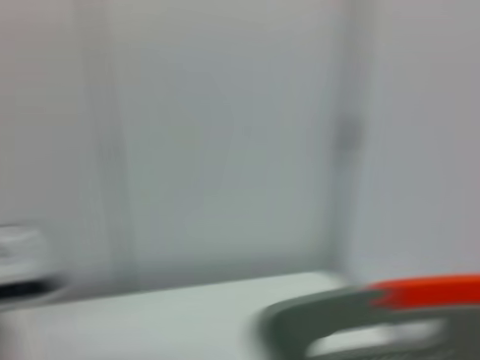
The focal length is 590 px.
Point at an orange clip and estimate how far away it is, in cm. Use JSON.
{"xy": [445, 289], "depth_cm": 48.3}
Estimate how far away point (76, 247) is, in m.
0.782
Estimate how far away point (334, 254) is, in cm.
84.6
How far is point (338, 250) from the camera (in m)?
0.834
